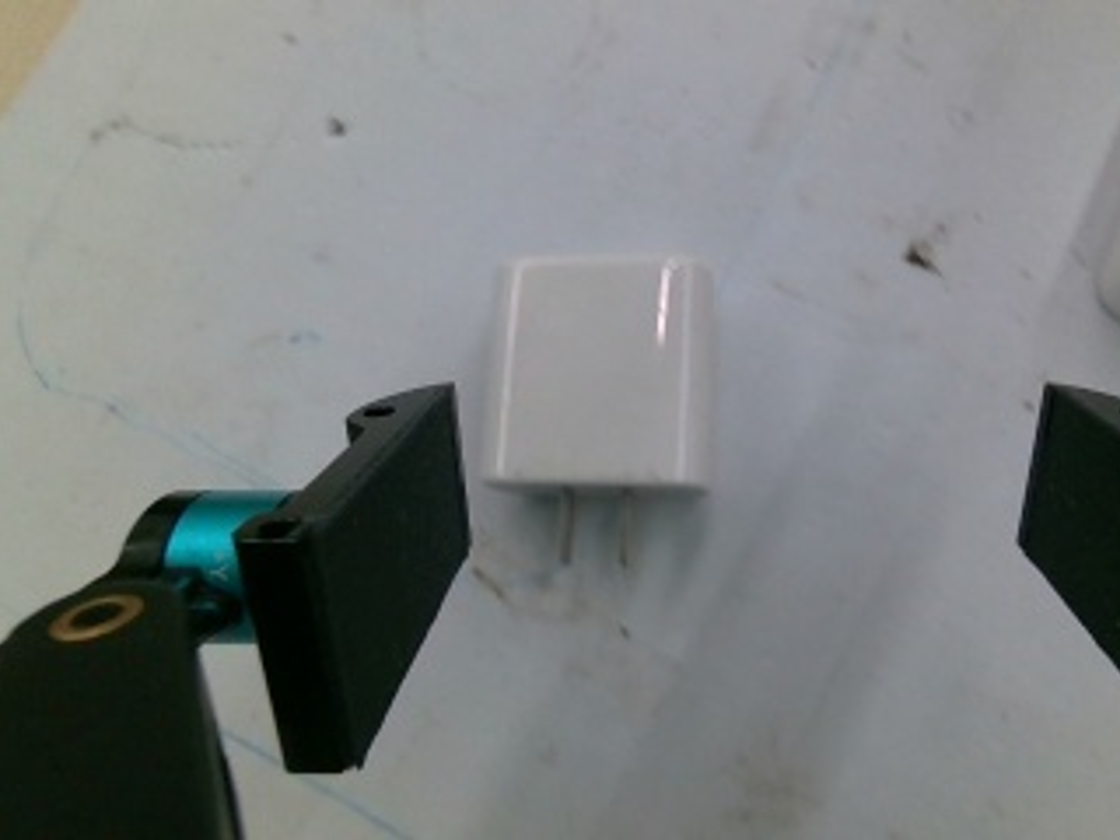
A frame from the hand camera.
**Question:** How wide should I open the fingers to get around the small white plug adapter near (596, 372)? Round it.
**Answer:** I'd say 0.04 m.

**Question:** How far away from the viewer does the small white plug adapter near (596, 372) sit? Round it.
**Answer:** Its depth is about 0.16 m.

